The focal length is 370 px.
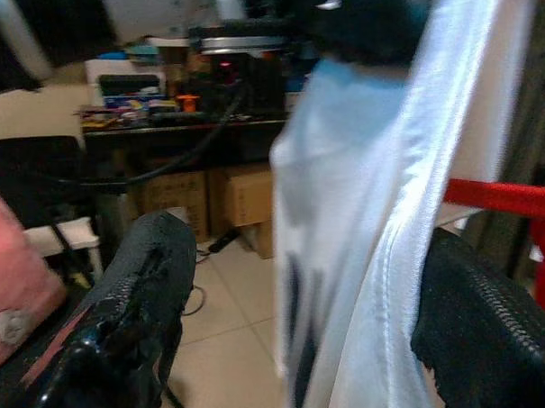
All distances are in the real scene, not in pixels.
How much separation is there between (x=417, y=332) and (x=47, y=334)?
39.85 inches

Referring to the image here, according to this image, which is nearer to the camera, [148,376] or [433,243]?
[148,376]

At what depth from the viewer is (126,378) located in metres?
0.059

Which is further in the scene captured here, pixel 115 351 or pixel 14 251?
pixel 14 251

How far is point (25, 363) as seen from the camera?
2.579 ft

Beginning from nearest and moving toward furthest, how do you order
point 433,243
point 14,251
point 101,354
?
1. point 101,354
2. point 433,243
3. point 14,251

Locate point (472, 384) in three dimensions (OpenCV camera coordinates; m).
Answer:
(0.036, 0.033, 0.066)

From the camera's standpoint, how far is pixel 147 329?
0.204 ft

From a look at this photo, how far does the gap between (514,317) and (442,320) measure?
15 mm

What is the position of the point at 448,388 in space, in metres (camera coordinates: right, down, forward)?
(0.034, 0.036, 0.071)

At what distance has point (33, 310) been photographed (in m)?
0.830

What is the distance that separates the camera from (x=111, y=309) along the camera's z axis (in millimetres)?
62

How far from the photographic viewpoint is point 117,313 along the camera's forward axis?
6.2 cm

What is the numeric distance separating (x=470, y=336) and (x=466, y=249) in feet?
0.074

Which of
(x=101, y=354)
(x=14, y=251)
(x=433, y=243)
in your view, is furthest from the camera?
(x=14, y=251)

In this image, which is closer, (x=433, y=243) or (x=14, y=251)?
(x=433, y=243)

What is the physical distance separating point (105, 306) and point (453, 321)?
6.7 centimetres

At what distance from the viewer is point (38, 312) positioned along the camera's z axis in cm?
84.0

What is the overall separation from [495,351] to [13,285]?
95.8 centimetres

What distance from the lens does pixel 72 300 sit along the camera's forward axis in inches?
36.92

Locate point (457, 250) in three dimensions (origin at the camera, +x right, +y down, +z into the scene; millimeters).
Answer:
(39, 10, 78)

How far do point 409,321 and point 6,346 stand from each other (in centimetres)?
95.0

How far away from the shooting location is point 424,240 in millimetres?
82
